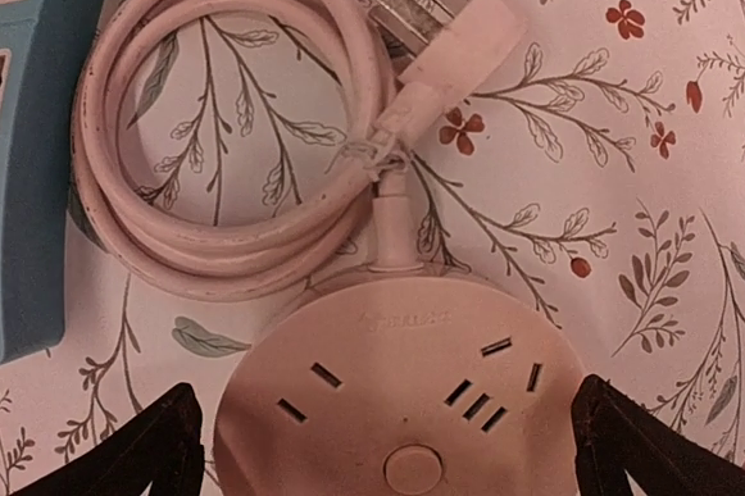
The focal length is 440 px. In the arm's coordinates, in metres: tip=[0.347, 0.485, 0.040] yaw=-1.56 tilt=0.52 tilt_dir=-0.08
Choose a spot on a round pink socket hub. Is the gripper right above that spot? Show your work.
Round pink socket hub: at (398, 386)
Where the gripper would land: (386, 411)
Offset right in the picture ≈ 0.003 m
Offset up in the picture ≈ 0.007 m
Picture right, in the arm's axes = (cos(yaw), sin(yaw)) = (cos(-1.56), sin(-1.56)) = (0.011, -1.000)
Picture up, in the arm's axes = (-sin(yaw), cos(yaw)) = (1.000, 0.011)
Move = offset right * picture right + offset up * picture up = 0.003 * (0.011, -1.000) + 0.007 * (1.000, 0.011) = (0.007, -0.003) m
New position = tip + move = (0.347, 0.485) + (0.007, -0.003) = (0.354, 0.482) m
Distance to move = sqrt(0.007^2 + (-0.003)^2) = 0.008 m
Lined up (within 0.02 m)? 0.008 < 0.02, so yes
